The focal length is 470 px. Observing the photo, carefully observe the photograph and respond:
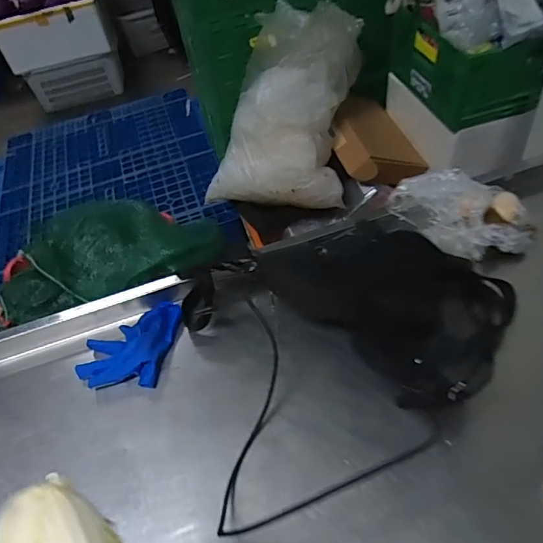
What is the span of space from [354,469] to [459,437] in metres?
0.133

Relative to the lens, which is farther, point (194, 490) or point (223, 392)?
point (223, 392)

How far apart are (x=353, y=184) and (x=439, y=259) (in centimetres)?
75.5

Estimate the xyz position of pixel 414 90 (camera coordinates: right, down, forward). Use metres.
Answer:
(0.381, -0.483, 1.274)

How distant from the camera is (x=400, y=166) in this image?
4.361 feet

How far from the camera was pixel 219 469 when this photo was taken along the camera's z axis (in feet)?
1.855

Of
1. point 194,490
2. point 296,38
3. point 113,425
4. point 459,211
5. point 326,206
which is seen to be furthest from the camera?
point 326,206

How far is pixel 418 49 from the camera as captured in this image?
1205 millimetres

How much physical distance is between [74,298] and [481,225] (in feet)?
3.370

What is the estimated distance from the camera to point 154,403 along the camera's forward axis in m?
0.626

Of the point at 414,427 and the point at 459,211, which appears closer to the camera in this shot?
the point at 414,427

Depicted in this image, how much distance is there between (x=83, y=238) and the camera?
1294 mm

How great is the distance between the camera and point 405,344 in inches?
24.66

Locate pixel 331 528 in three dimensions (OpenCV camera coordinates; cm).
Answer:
(6.6, 28.4, 52.1)

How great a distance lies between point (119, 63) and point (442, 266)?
7.906 ft

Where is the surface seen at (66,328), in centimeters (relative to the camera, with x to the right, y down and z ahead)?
(-31.7, 8.9, 72.2)

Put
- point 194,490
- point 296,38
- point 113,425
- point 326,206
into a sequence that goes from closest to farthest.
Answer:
point 194,490 < point 113,425 < point 296,38 < point 326,206

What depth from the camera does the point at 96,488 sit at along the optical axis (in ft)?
1.845

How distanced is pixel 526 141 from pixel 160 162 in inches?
52.27

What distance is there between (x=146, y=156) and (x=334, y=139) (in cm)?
94.1

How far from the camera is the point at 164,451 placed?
0.583 meters

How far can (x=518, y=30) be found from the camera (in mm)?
1018

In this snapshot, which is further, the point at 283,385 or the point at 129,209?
the point at 129,209
